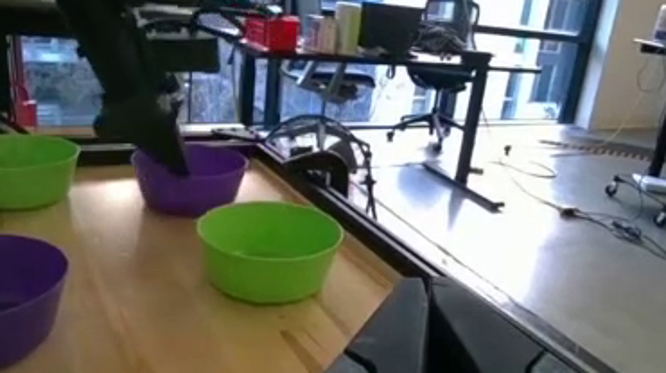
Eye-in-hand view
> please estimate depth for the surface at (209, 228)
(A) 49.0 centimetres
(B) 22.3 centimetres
(A)
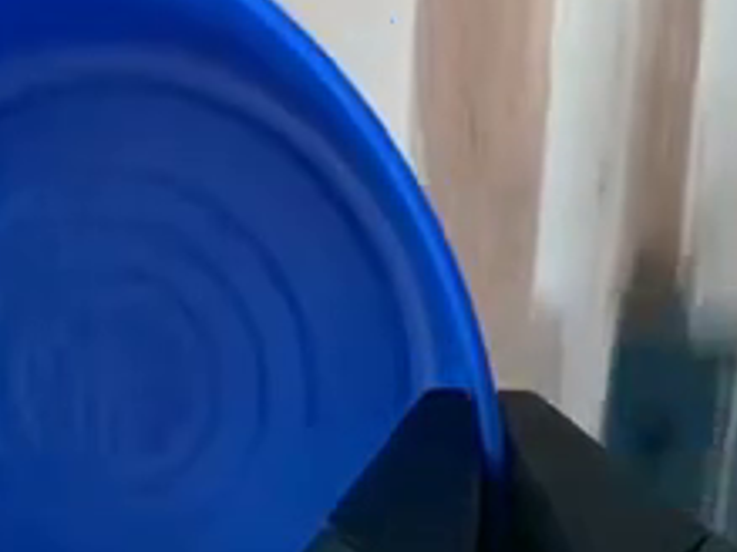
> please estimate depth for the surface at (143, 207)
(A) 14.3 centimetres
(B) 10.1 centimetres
(A)
